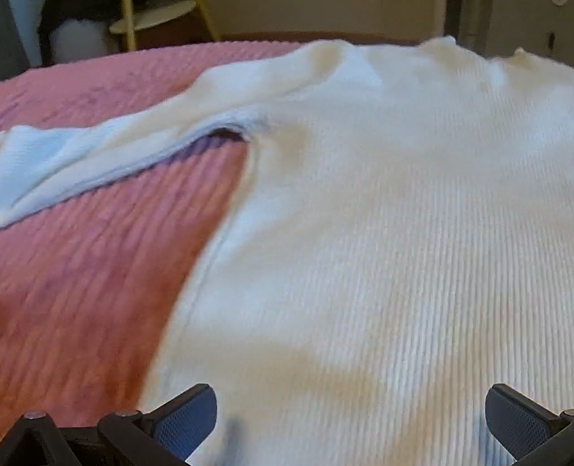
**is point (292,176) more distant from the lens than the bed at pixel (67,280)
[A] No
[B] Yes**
[B] Yes

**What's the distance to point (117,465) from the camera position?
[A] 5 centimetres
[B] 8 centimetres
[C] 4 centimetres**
[B] 8 centimetres

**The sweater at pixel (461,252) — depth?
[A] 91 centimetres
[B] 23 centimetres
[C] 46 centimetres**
[B] 23 centimetres

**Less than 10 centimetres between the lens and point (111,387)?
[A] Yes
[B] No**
[B] No

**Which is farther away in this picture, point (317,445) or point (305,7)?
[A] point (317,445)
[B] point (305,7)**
[B] point (305,7)

